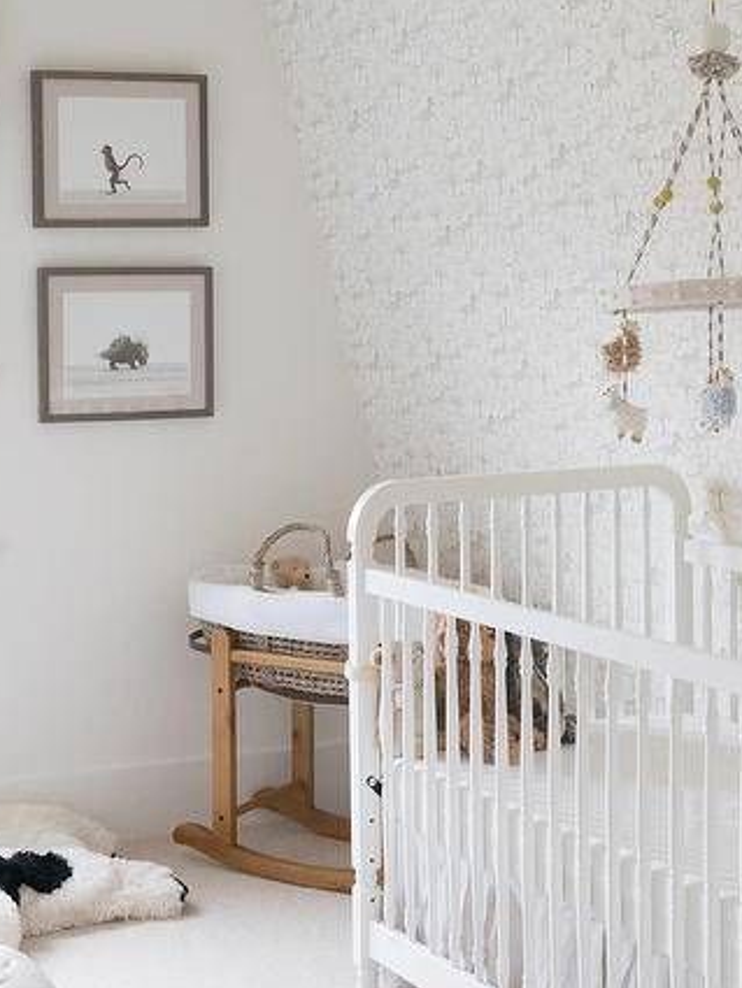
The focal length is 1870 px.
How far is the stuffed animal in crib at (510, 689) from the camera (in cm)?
325.1
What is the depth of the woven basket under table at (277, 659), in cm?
384.0
